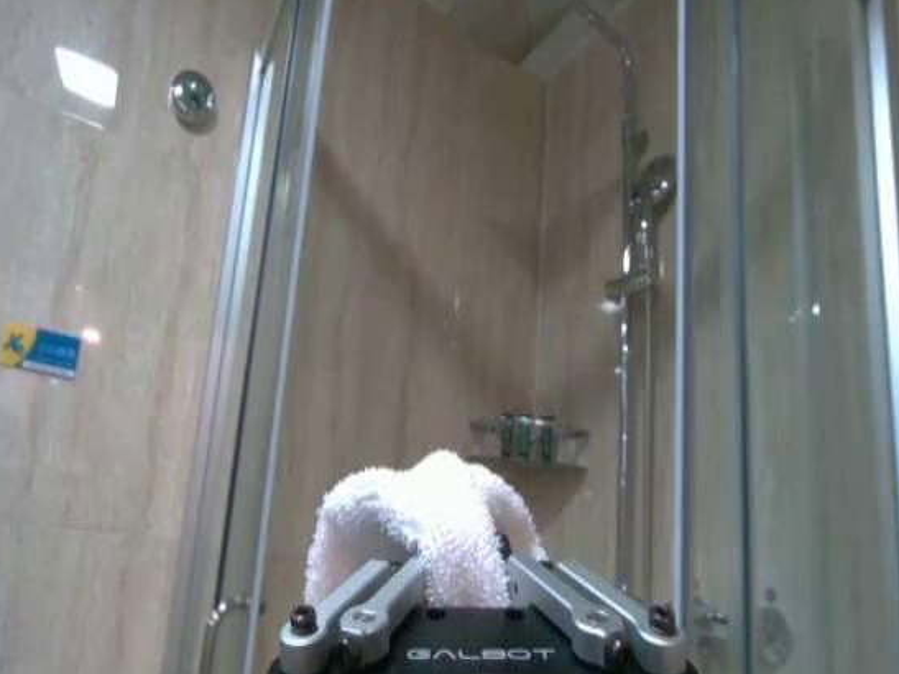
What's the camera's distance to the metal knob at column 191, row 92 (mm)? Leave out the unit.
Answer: 1187
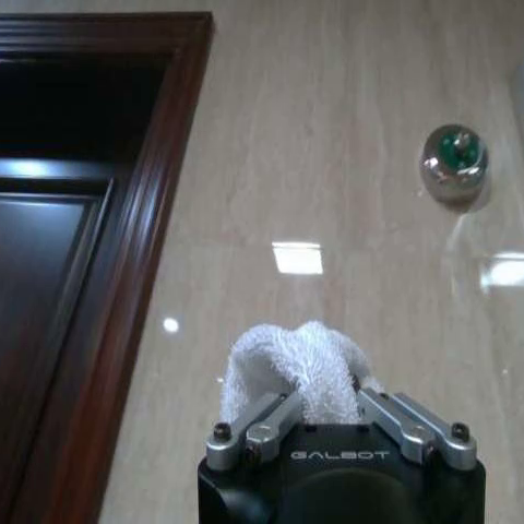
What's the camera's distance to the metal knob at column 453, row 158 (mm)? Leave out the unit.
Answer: 491
